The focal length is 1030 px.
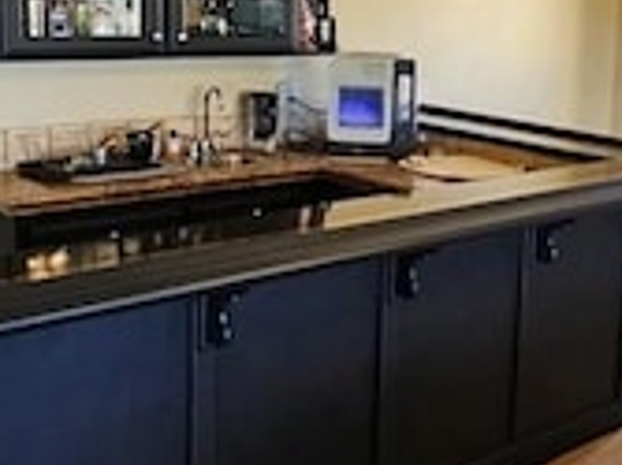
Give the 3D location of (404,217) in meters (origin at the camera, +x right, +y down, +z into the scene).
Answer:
(0.24, -0.04, 2.48)

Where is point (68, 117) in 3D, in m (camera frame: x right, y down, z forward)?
(-0.80, -0.41, 3.71)

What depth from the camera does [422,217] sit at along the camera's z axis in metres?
2.50

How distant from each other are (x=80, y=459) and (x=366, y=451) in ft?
2.58

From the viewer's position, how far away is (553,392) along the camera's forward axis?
3.19 m

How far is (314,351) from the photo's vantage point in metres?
2.53

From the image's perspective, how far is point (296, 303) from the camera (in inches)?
97.0

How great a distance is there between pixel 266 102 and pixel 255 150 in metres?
0.23

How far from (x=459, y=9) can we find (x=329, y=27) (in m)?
0.89

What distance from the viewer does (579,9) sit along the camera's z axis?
5246 mm

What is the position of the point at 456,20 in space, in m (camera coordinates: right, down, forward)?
(0.69, -0.99, 4.66)

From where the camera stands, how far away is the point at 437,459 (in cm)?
292

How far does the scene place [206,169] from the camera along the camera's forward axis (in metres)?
3.59

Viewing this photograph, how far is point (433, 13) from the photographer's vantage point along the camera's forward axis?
15.0 ft

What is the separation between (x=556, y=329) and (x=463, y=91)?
6.42 ft

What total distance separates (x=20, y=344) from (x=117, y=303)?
0.20 metres

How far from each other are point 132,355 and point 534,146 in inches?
71.7

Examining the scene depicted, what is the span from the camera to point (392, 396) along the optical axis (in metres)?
2.73
